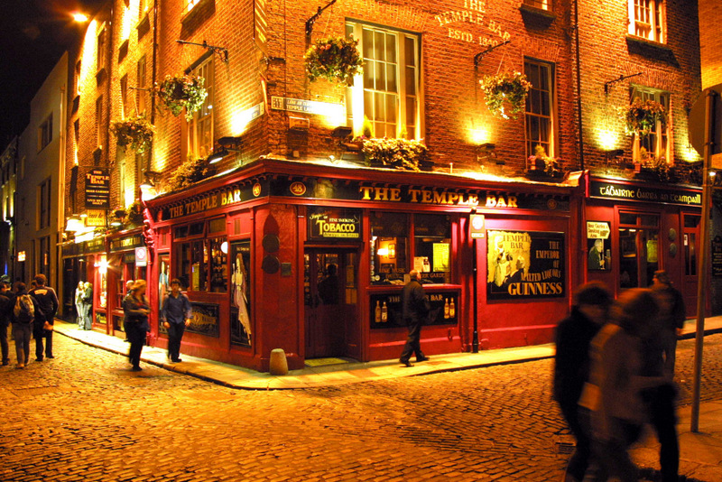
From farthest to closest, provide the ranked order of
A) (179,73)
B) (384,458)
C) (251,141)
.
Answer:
(179,73) → (251,141) → (384,458)

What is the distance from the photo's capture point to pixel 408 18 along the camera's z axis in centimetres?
1319

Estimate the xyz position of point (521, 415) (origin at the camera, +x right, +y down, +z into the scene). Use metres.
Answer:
(2.13, 2.32, 7.58)

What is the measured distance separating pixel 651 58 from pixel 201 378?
15761 millimetres

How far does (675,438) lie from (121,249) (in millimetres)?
18331

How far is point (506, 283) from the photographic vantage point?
46.2 ft

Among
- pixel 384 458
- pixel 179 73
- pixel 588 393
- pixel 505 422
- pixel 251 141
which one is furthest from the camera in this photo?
pixel 179 73

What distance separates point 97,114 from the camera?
23203 mm

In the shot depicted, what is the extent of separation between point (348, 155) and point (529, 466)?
26.2ft

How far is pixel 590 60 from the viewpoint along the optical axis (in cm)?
1590

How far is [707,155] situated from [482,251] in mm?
7767

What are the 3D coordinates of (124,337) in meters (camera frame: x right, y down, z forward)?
(-7.79, 3.17, 18.80)

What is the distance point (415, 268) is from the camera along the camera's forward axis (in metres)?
13.0

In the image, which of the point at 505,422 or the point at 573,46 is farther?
the point at 573,46

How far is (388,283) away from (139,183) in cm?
1018

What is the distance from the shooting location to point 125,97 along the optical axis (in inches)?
799

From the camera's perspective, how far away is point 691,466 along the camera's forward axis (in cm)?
523

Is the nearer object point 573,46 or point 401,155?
point 401,155

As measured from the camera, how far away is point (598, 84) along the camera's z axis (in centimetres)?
1599

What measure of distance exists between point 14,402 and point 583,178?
13.6 m

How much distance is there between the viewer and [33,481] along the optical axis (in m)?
5.35

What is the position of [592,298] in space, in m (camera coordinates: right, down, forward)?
(1.84, 0.46, 4.52)

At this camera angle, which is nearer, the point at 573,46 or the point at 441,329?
the point at 441,329
